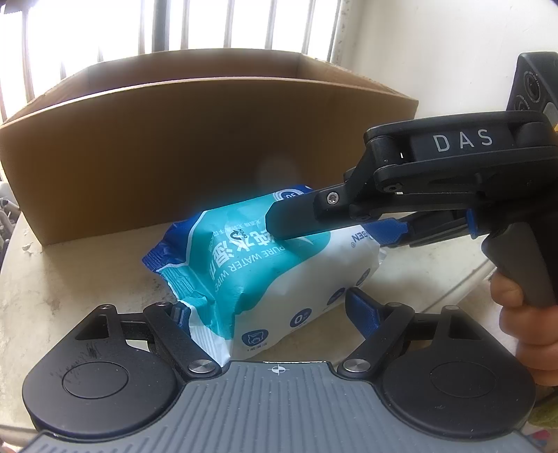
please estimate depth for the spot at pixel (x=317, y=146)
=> ~25.2 cm
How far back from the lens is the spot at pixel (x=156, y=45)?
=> ~52.9 cm
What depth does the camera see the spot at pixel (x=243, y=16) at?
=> ~55.9 cm
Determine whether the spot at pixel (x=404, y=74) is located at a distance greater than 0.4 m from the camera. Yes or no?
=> Yes
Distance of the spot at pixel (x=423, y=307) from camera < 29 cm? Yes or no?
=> Yes
